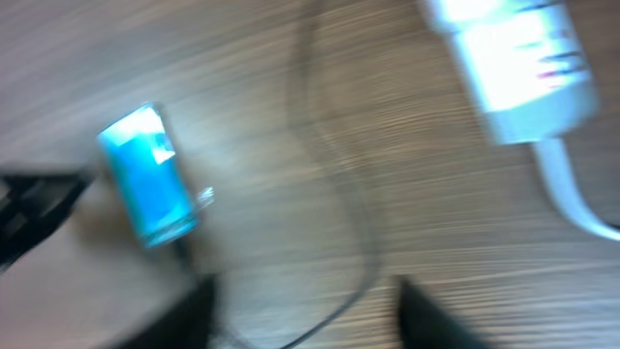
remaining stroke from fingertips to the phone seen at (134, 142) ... 24.9 cm
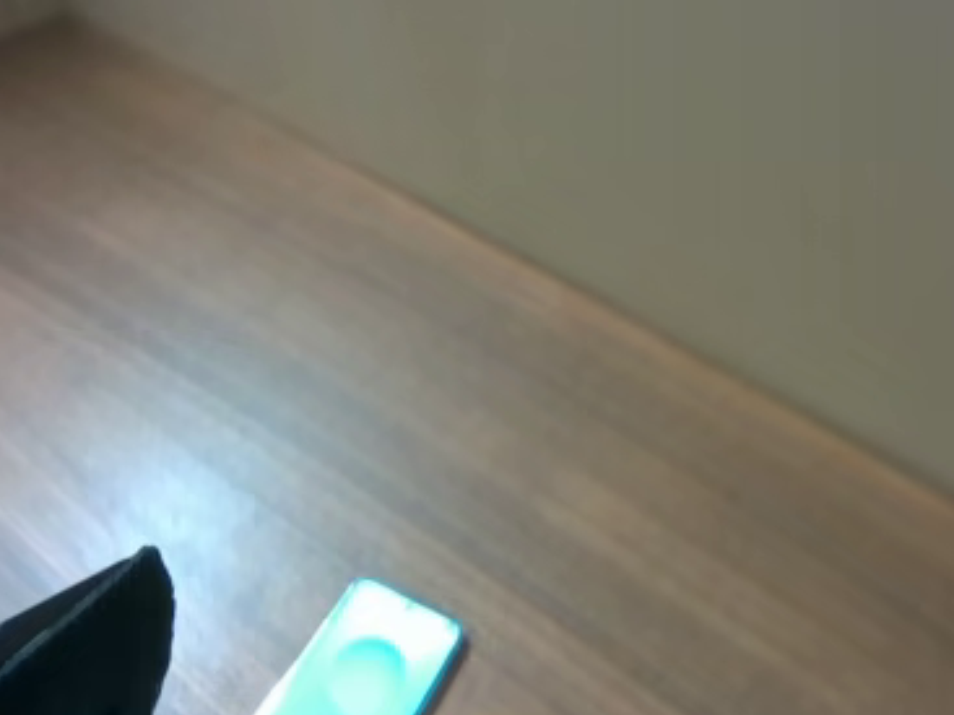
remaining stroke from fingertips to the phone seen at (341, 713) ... 22.3 cm
